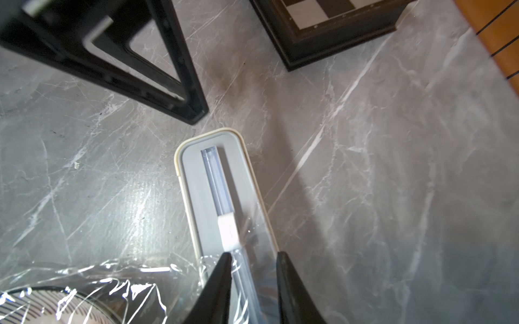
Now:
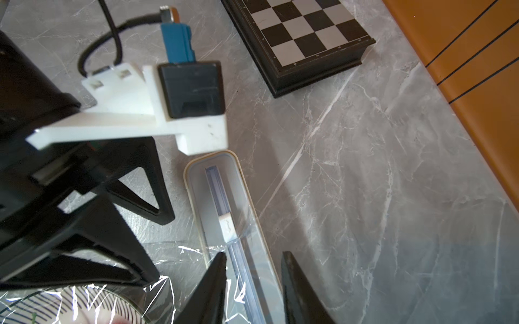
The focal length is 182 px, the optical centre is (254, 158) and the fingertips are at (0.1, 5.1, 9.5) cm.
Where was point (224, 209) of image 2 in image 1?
[224, 207]
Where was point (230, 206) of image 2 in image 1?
[232, 203]
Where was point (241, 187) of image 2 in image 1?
[246, 175]
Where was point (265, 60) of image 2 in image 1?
[278, 23]
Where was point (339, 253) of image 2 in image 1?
[367, 259]
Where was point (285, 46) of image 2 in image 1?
[303, 5]
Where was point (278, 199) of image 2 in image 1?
[291, 192]
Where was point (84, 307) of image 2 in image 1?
[55, 312]
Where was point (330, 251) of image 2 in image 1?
[356, 257]
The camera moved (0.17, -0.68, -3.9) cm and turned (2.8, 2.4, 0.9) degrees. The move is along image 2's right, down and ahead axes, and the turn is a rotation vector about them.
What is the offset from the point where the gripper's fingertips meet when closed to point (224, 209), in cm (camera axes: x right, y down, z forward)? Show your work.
Same point in image 1: (224, 207)
Lens distortion: small
With the camera's turn undone = (224, 207) rotated by (-2.8, -2.4, -0.9) degrees = (216, 218)
Parallax in y = 218 - 209 = 9 px, too small to triangulate
Estimated depth: about 15.7 cm
Right of the camera: about -2.6 cm
Down from the camera: about 4.2 cm
Offset = (right, down, depth) - fingertips = (-2.6, 4.2, 15.7) - (0.1, 5.1, 9.5) = (-2.7, -0.9, 6.2) cm
If I closed now, would that point be between the fingertips? no
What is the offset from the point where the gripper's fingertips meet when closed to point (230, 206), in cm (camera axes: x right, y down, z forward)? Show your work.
Same point in image 1: (232, 203)
Lens distortion: small
With the camera's turn undone = (232, 203) rotated by (-2.8, -2.4, -0.9) degrees = (225, 213)
Parallax in y = 213 - 206 = 7 px, too small to triangulate
Estimated depth: about 16.1 cm
Right of the camera: about -2.1 cm
Down from the camera: about 3.9 cm
Offset = (right, down, depth) - fingertips = (-2.1, 3.9, 16.1) - (0.1, 5.1, 9.5) = (-2.2, -1.2, 6.6) cm
If I closed now, would that point be between the fingertips? no
